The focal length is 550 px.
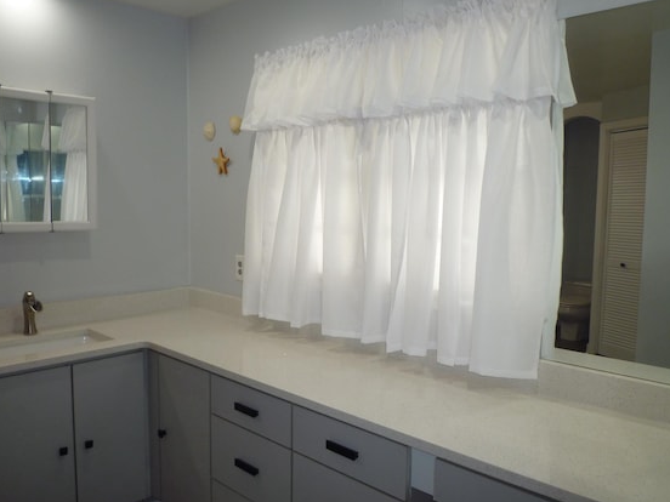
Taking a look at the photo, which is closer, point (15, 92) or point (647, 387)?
point (647, 387)

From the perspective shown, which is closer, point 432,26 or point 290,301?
point 432,26

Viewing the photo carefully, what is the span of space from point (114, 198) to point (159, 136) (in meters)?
0.42

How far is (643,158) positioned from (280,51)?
1512 mm

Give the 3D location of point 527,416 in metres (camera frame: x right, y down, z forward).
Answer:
(0.55, 0.47, 1.57)

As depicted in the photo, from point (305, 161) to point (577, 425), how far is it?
1408 millimetres

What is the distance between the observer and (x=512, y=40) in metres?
1.66

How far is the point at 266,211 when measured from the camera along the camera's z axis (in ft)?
8.05

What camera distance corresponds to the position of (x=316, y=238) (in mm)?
2303

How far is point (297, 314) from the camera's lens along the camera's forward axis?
230cm

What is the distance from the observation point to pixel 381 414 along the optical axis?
1.55 metres

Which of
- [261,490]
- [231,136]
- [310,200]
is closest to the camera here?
[261,490]

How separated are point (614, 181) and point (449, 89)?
580mm

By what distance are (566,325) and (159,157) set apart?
2.20 meters

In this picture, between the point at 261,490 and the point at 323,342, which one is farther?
the point at 323,342

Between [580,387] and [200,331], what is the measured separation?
163cm

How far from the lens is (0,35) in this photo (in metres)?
2.37

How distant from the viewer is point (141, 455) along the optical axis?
2377 mm

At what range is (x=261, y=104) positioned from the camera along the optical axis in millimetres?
2429

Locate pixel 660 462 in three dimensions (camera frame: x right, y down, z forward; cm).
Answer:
(77, 50, 129)

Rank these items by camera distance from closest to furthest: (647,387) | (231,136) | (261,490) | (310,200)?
(647,387) → (261,490) → (310,200) → (231,136)

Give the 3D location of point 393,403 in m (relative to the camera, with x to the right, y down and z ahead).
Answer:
(0.18, 0.46, 1.64)

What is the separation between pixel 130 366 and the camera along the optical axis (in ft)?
7.60
